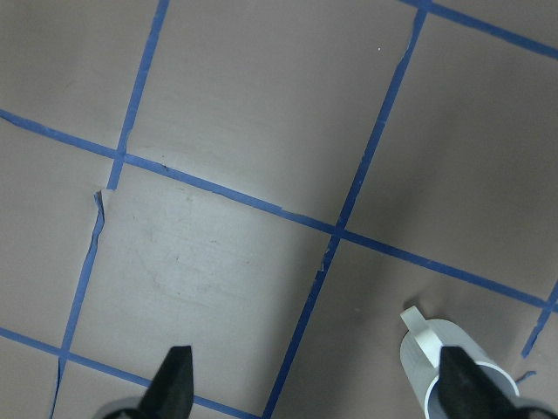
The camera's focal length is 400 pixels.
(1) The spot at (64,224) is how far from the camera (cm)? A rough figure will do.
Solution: 43
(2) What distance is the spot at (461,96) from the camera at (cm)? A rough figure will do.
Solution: 40
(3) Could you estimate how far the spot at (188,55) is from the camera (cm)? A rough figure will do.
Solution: 40
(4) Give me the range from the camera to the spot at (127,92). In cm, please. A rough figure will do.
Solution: 41
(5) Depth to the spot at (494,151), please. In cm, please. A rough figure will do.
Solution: 41
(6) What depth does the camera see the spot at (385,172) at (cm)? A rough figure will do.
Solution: 41
